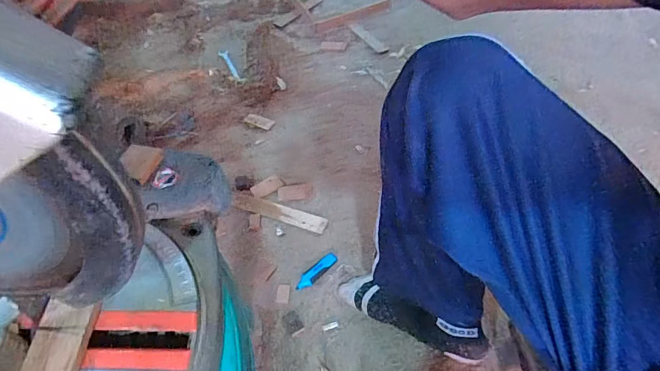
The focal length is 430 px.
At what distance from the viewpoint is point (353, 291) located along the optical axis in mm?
783

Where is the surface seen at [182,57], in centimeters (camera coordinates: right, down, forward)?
(-48.0, -41.0, 135.1)

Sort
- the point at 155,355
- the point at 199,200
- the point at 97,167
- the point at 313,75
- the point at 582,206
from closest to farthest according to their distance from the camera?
the point at 97,167
the point at 155,355
the point at 199,200
the point at 582,206
the point at 313,75

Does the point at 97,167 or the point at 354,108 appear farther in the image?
the point at 354,108

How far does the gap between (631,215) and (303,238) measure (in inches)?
22.63

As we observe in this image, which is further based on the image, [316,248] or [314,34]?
[314,34]

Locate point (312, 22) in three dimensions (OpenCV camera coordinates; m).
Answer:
(-0.063, -0.540, 1.427)

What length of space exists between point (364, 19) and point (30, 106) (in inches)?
55.54

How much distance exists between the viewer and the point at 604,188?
431mm

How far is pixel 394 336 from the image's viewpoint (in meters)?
0.74

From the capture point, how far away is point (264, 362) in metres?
0.72

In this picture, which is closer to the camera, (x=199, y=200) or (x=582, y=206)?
(x=199, y=200)

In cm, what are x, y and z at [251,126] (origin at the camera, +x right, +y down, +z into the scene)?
(-21.0, -15.4, 111.4)

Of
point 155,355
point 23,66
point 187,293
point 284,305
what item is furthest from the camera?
point 284,305

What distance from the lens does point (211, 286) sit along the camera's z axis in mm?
336

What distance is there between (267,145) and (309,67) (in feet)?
1.15

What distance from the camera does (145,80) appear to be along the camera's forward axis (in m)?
1.26

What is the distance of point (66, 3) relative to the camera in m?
0.17

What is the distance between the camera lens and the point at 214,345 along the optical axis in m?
0.31

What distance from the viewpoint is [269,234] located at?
0.89 metres

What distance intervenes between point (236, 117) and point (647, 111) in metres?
1.00

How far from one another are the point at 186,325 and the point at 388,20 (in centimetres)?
129.5

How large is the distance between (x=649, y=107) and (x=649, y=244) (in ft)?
2.79
